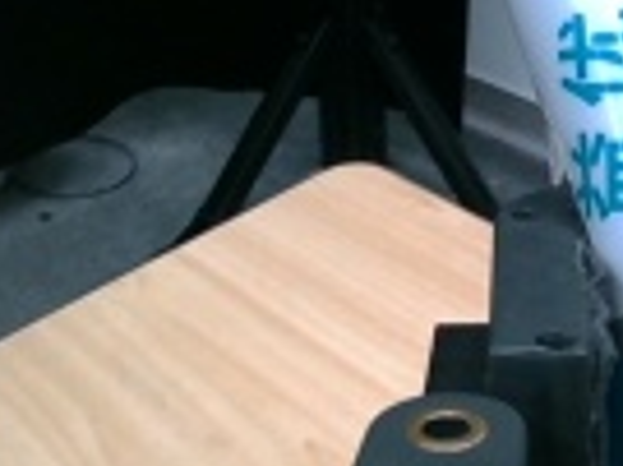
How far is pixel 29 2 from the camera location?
61.16 inches

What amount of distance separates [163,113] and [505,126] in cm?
64.4

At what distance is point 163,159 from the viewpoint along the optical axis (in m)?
1.870

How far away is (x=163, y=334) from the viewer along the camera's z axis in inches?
20.87

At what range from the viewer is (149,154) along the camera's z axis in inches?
74.08

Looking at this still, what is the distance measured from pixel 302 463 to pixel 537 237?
0.374 m

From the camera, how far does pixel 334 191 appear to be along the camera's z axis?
626 mm

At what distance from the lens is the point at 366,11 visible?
1502 millimetres

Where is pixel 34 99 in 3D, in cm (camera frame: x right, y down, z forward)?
(-40.1, -20.3, 163.6)

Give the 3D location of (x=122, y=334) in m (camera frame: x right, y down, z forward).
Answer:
(-0.089, 0.050, 0.533)

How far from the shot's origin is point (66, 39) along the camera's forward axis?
1.619 m

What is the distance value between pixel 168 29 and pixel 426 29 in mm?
419

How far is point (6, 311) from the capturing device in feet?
5.105

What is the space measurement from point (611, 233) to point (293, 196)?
538mm

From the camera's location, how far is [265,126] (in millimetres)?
1589

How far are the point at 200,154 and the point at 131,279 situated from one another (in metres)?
1.318

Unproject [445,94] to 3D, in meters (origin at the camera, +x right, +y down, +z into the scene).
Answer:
(0.240, -0.247, 1.785)
